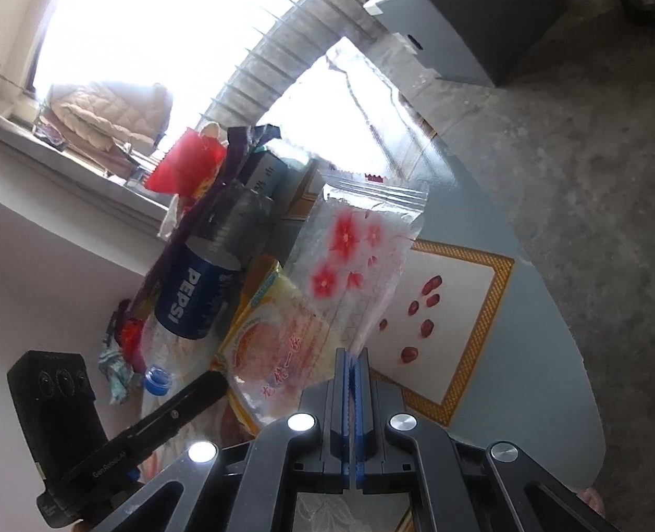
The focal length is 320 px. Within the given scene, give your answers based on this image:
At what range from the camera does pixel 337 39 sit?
1770 millimetres

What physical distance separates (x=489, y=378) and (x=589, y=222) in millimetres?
558

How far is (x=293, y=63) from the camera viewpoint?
1.88 metres

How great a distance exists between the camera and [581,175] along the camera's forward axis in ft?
1.55

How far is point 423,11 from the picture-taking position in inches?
24.47

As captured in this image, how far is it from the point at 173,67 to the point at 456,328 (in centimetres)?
242.9

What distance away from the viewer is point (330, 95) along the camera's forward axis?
12.36 inches

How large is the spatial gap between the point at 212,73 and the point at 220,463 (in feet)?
7.82

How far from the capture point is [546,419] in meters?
0.07

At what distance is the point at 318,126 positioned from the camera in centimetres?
29.6

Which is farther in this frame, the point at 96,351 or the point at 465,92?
the point at 96,351

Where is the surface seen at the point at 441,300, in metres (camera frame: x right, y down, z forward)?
(0.044, 0.013, 0.119)

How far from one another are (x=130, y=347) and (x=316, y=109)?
4.189 ft

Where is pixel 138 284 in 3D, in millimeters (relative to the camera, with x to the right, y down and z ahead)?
(-841, 70, 1236)

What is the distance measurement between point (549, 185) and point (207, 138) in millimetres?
626

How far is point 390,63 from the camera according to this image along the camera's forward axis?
1375mm

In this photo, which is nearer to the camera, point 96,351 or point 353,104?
point 353,104

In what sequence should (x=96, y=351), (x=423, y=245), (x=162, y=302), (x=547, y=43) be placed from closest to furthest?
(x=423, y=245) < (x=162, y=302) < (x=547, y=43) < (x=96, y=351)

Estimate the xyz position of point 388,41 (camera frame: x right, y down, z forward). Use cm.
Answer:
(33.2, -136.0, 155.5)

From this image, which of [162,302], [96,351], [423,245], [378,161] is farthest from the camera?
[96,351]

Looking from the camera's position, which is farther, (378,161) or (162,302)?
(162,302)

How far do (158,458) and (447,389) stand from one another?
0.40 m

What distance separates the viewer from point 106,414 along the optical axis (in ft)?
3.61
